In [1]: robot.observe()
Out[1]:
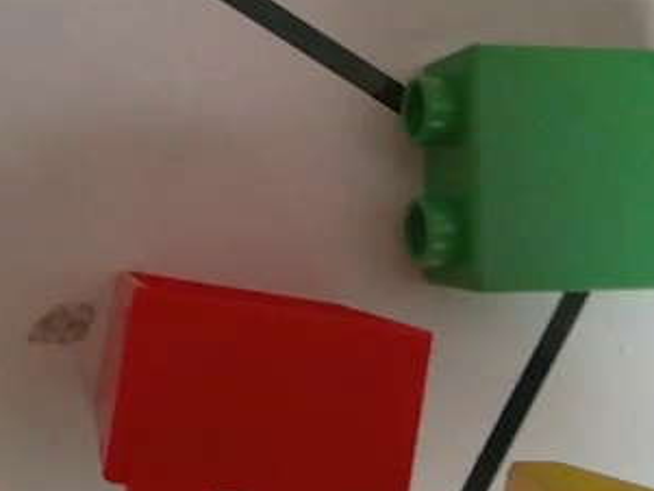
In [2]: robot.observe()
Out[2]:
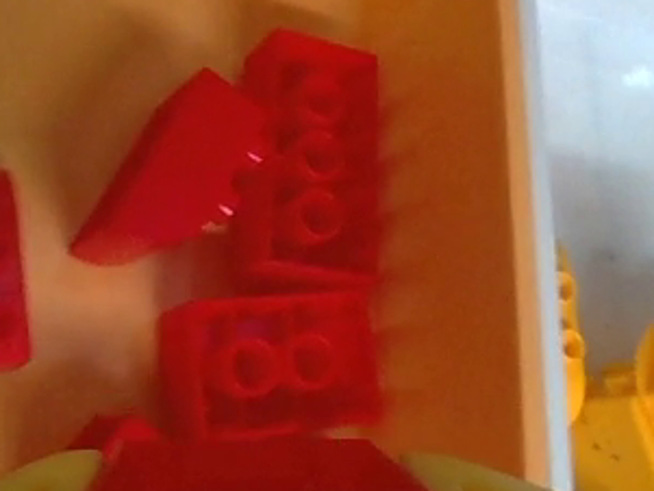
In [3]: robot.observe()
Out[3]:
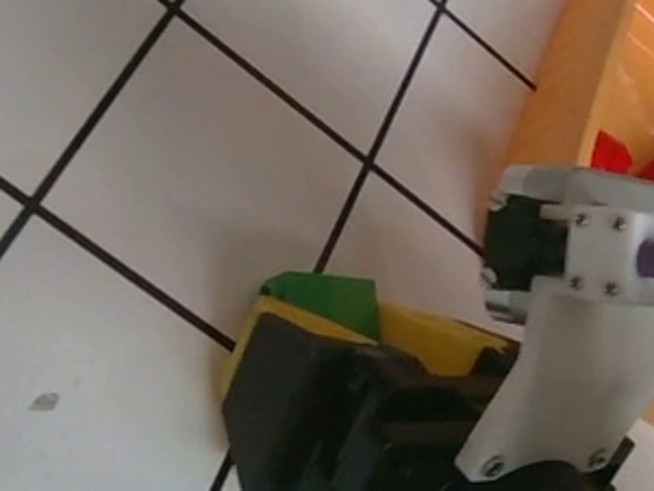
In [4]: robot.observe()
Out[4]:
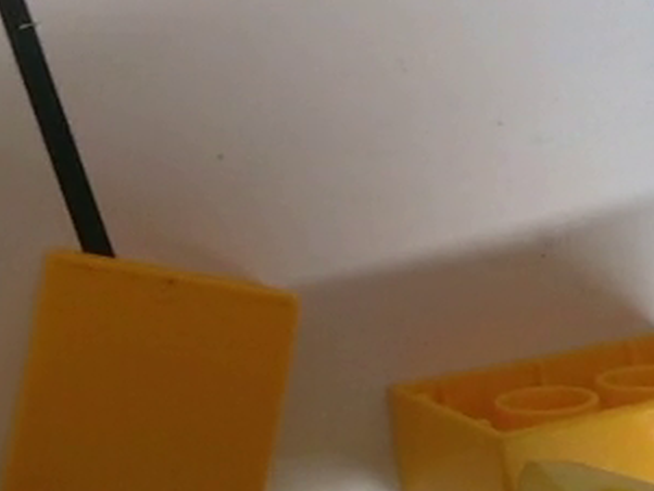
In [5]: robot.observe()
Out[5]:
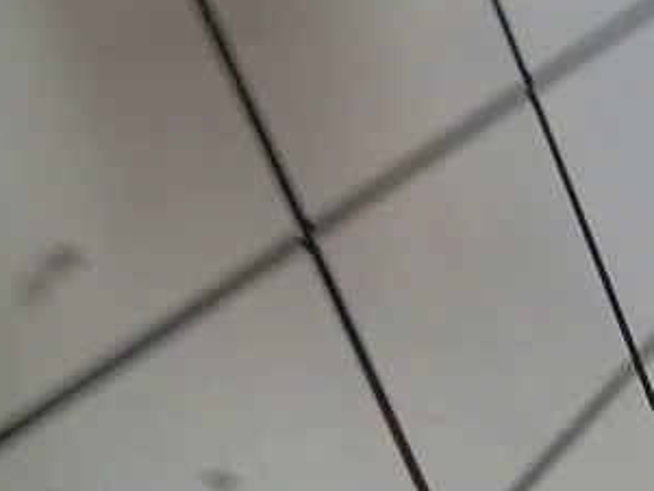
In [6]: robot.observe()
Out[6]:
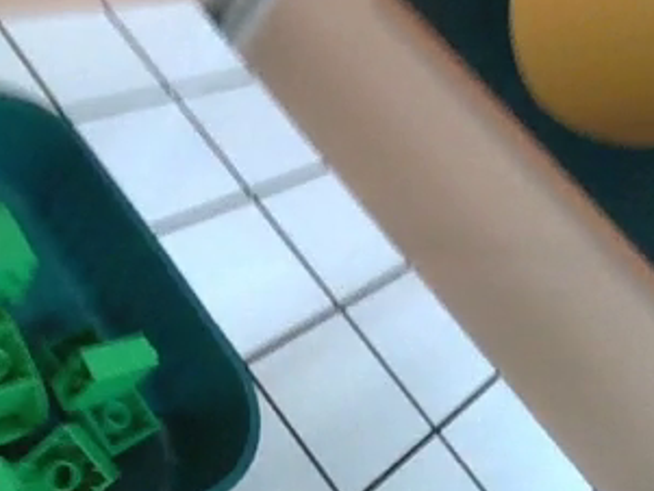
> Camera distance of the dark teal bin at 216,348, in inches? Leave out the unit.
16.7
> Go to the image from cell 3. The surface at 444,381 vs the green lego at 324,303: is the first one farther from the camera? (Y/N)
N.
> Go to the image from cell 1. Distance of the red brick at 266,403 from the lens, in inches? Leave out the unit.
3.4
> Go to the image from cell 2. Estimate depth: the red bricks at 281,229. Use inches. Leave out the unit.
8.2
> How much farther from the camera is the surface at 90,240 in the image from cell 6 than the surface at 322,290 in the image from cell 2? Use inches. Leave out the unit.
9.7
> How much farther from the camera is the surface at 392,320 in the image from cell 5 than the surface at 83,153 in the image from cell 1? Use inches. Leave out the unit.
4.9
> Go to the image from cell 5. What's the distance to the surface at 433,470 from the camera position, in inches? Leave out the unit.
9.4
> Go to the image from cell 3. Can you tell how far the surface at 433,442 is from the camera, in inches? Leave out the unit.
8.3
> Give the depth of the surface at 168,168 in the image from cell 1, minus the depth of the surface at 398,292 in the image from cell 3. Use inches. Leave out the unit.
-9.0
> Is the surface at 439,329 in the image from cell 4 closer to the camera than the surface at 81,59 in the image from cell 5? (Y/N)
Y.
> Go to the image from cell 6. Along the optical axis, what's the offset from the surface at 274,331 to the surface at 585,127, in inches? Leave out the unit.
3.3
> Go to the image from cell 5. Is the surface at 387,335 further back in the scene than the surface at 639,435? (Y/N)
N.
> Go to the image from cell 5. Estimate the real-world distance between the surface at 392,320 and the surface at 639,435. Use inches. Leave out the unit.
4.5
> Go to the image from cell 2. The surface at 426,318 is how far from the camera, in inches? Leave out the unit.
8.2
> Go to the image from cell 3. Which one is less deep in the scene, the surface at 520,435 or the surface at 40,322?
surface at 520,435
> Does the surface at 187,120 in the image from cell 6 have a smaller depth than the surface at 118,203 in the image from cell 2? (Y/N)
N.
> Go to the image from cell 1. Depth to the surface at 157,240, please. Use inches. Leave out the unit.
4.5
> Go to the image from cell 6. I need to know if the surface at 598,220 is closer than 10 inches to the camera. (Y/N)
N.
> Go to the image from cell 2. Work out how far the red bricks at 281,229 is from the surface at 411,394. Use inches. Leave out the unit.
2.0
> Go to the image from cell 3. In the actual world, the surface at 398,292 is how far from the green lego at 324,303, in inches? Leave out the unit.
2.1
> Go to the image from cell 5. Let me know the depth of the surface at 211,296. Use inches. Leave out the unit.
7.9
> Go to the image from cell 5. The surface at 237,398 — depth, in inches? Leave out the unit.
8.0
